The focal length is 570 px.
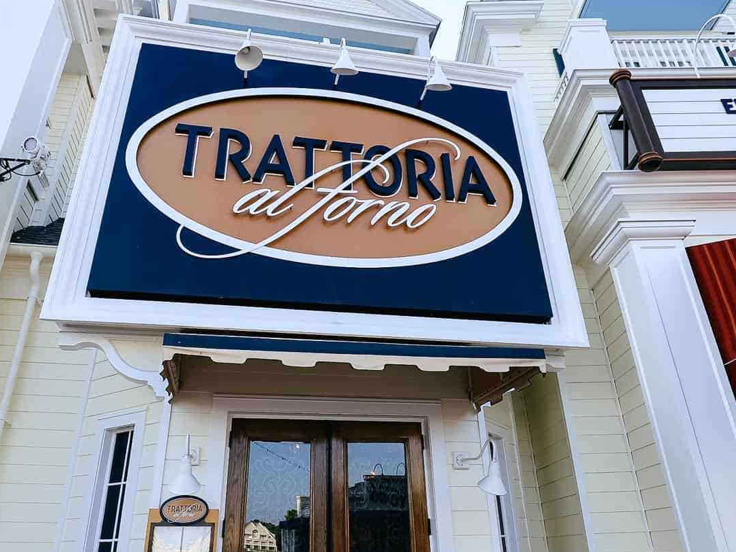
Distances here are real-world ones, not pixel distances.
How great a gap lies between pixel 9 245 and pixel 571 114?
6925mm

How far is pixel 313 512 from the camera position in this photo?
5.40 m

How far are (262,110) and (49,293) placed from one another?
2457 millimetres

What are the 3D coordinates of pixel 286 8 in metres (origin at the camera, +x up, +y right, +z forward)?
(4.49, -1.38, 9.29)

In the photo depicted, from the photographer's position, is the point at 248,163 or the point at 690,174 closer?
the point at 248,163

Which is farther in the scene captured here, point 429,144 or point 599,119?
point 599,119

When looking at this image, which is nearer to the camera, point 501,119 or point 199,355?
point 199,355

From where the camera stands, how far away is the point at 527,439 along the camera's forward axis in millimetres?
6915

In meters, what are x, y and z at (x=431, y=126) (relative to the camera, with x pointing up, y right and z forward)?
(1.50, 0.62, 5.65)

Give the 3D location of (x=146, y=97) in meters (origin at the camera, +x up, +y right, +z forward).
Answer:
(1.60, -1.99, 4.93)

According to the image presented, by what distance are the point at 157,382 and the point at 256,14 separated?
714 centimetres

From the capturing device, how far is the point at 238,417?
5.46m

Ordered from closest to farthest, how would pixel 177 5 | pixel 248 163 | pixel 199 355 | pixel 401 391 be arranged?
pixel 199 355
pixel 248 163
pixel 401 391
pixel 177 5

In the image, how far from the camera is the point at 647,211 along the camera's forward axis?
19.2ft

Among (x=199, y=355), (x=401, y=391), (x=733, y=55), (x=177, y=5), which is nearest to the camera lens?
(x=199, y=355)

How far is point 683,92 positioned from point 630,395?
11.0ft

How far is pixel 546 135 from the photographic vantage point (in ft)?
25.0

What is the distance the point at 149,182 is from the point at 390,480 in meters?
3.58

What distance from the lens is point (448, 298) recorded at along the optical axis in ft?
15.6

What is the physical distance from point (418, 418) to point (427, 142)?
2.77 metres

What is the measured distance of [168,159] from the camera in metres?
4.72

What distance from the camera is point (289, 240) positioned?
465 centimetres

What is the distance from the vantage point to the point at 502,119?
5.94m
